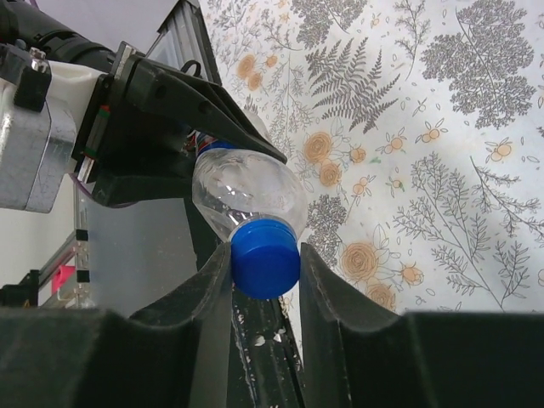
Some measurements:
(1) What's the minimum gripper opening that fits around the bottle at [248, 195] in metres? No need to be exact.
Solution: roughly 0.06 metres
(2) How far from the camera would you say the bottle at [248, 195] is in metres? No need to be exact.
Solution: roughly 0.16 metres
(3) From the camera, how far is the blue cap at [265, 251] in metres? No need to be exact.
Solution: roughly 0.13 metres
